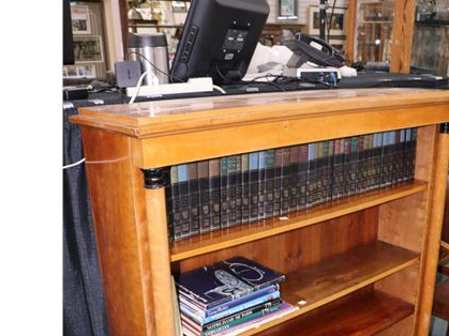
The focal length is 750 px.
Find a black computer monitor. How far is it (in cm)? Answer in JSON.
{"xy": [220, 33], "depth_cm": 250.3}
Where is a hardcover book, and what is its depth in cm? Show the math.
Pixel: (225, 280)
Edge pixels: (178, 288), (281, 273)
Apparent size = √((281 − 178)² + (288 − 273)²) = 104 px
Actual size ≈ 34.3 cm
Distance from the camera = focal length × actual size / apparent size = 750 × 34.3 / 104 = 247.4 cm
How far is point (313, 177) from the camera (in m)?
2.535
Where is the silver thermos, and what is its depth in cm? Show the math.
Pixel: (150, 57)
Edge pixels: (139, 34), (163, 84)
Apparent size = √((163 − 139)² + (84 − 34)²) = 55 px
Actual size ≈ 18.0 cm
Distance from the camera = focal length × actual size / apparent size = 750 × 18.0 / 55 = 245.5 cm
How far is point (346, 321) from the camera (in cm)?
298.8
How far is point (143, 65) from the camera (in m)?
2.486
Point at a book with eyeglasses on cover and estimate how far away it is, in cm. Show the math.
Pixel: (228, 299)
Edge pixels: (180, 310), (283, 279)
Apparent size = √((283 − 180)² + (310 − 279)²) = 108 px
Actual size ≈ 34.6 cm
Distance from the camera = focal length × actual size / apparent size = 750 × 34.6 / 108 = 240.3 cm
